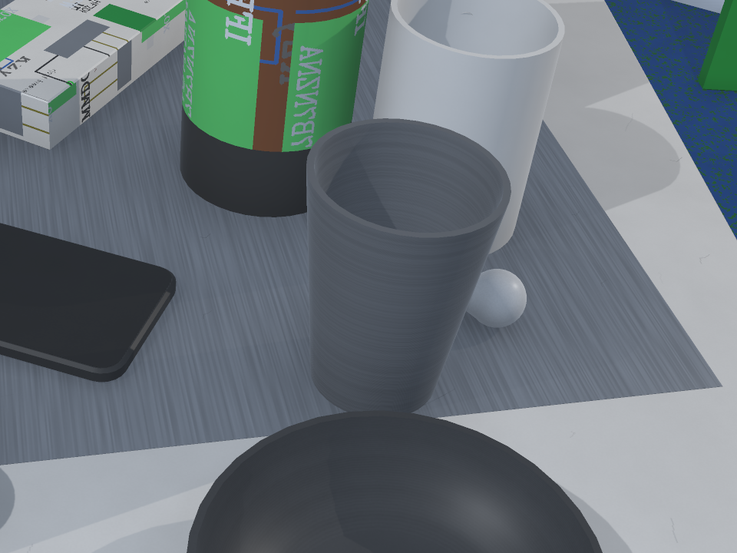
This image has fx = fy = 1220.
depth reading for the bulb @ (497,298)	56.0 cm
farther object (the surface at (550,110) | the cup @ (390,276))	the surface at (550,110)
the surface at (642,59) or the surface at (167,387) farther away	the surface at (642,59)
